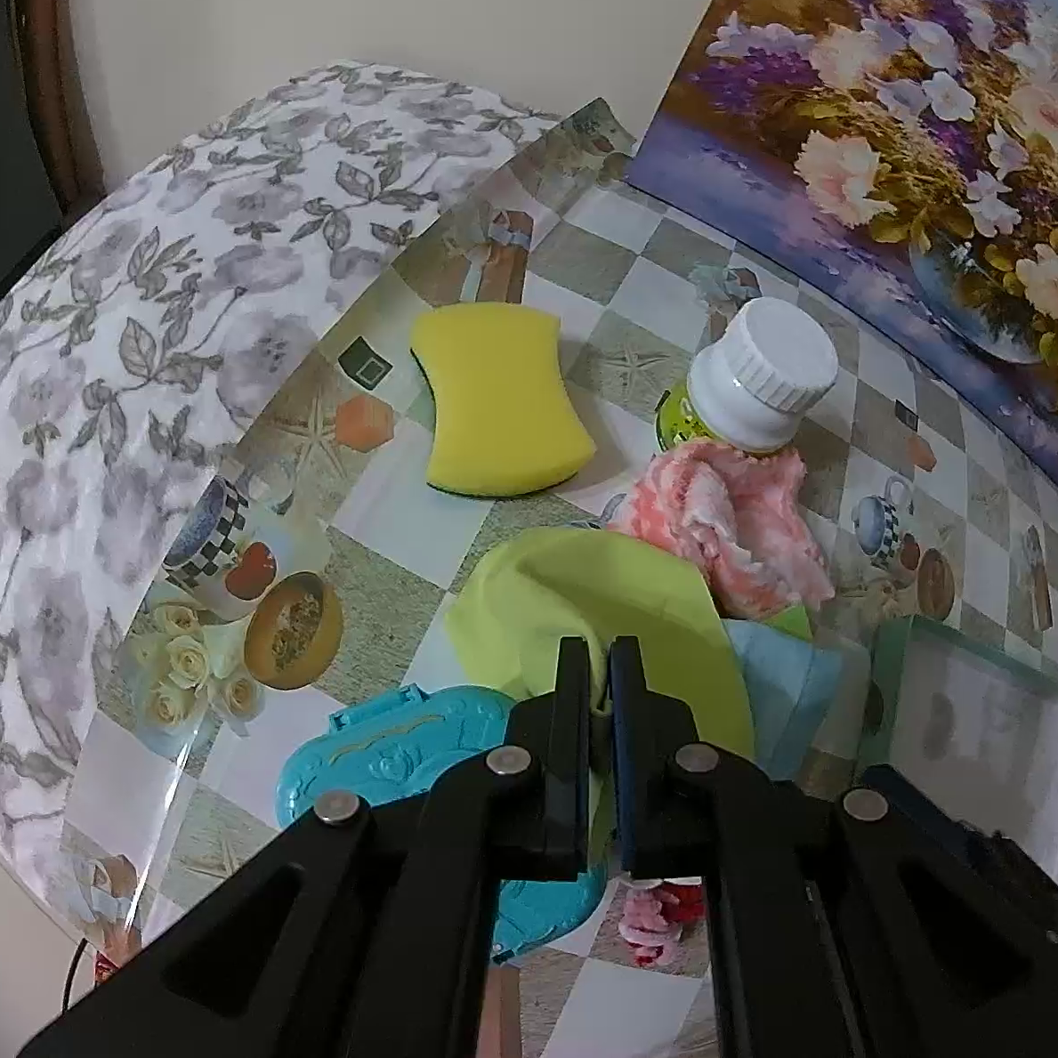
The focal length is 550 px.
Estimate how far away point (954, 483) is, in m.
0.357
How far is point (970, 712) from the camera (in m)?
0.280
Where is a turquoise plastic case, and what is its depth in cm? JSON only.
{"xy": [398, 756], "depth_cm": 12.8}
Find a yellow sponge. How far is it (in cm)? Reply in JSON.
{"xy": [500, 400], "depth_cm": 24.2}
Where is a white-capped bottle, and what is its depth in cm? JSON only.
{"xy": [758, 383], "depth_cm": 20.8}
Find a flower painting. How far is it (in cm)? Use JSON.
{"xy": [994, 151], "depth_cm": 25.7}
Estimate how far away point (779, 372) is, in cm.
20.0
